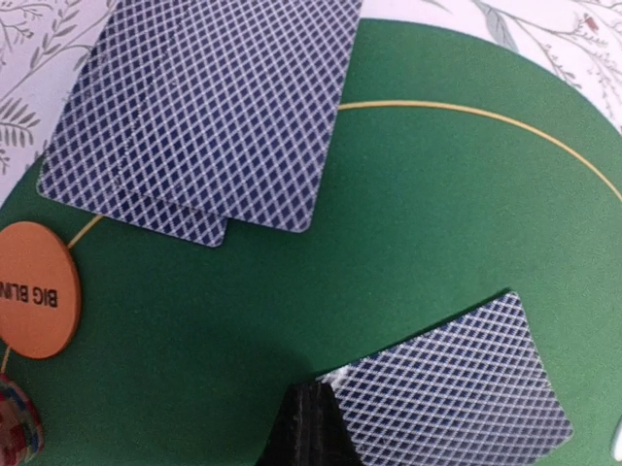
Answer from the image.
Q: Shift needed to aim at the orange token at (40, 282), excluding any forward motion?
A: About 9.1 cm left and 3.4 cm up.
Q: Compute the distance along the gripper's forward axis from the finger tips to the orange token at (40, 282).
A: Looks like 0.7 cm.
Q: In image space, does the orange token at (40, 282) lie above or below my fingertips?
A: In the image, the orange token at (40, 282) is above the fingertips.
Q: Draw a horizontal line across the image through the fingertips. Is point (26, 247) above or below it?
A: Point (26, 247) appears above the fingertips in the image.
